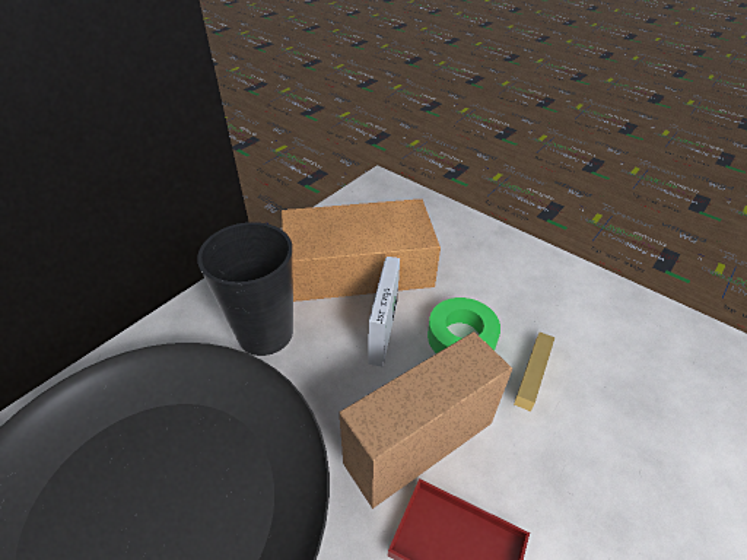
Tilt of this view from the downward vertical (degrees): 45 deg
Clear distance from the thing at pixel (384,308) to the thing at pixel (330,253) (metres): 0.010 m
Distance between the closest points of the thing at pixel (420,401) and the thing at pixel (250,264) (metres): 0.105 m
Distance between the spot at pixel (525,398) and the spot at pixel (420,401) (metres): 0.113 m
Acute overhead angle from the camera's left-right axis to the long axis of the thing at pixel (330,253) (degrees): 8 deg
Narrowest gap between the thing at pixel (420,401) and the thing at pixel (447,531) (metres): 0.004 m
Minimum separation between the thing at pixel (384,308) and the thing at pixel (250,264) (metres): 0.064 m
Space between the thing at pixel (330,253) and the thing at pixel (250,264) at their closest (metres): 0.010 m
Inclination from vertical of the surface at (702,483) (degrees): 90 deg
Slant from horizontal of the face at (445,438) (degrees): 90 deg
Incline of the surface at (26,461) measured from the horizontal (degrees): 29 deg
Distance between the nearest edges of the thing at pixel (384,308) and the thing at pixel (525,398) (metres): 0.106 m
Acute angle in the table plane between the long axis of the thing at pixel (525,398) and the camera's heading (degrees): 27 deg
